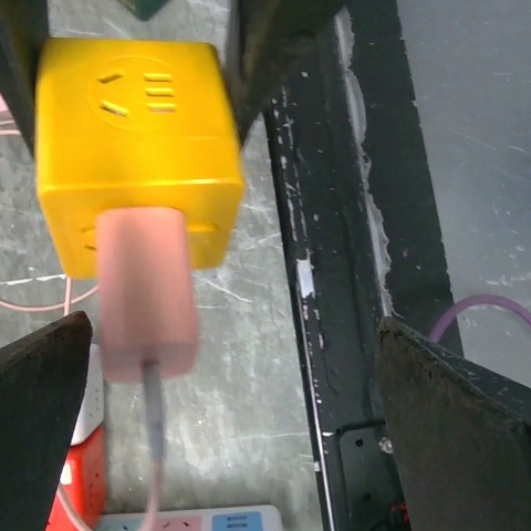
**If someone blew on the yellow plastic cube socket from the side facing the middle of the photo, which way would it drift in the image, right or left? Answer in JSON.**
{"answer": "left"}

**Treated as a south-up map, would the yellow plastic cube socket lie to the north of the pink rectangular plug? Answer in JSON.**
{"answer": "no"}

